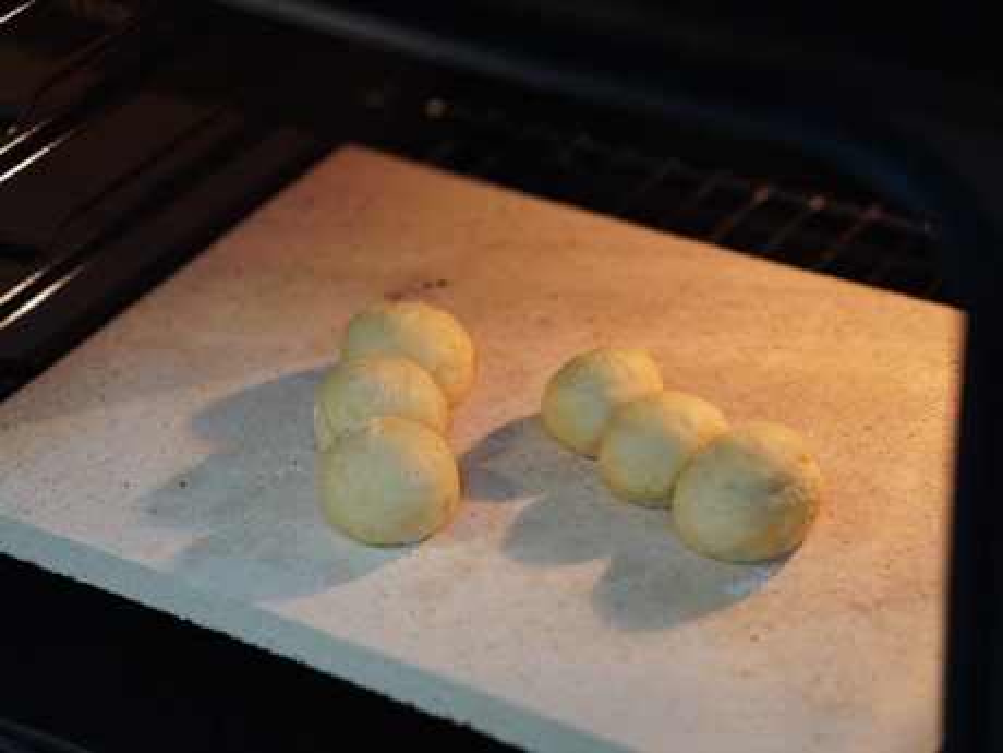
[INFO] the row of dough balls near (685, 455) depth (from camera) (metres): 1.13
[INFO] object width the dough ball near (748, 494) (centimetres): 6
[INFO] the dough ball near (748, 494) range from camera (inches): 43
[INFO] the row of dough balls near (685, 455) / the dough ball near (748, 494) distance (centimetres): 4
